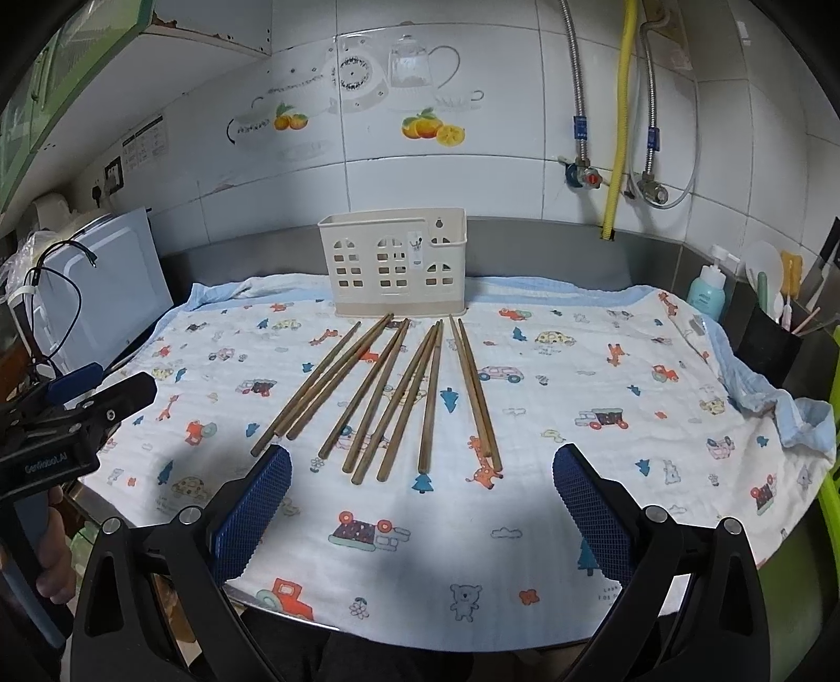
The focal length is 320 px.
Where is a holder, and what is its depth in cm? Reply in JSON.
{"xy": [394, 270], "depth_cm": 41.7}
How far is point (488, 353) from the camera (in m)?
0.378
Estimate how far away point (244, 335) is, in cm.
44.4
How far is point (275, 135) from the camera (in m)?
0.431
